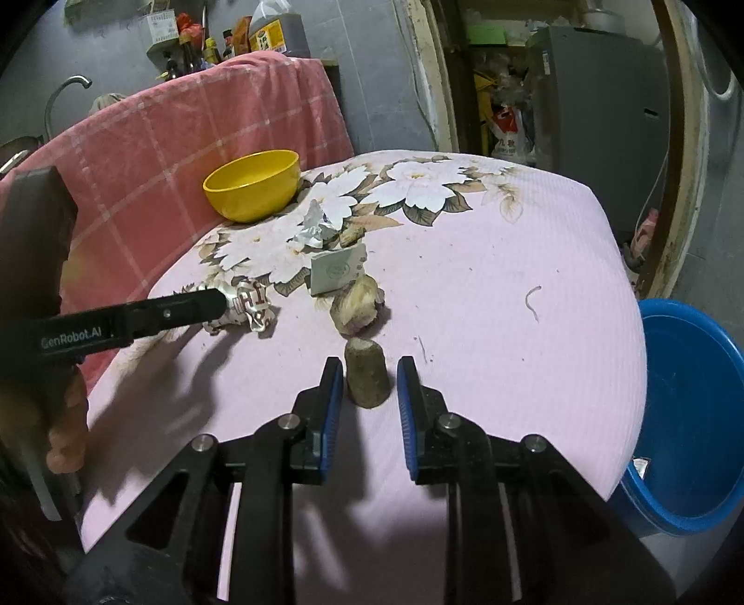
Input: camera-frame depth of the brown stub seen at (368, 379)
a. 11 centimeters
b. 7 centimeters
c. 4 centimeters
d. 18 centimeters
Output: a. 11 centimeters
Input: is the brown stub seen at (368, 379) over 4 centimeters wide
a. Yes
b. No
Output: b. No
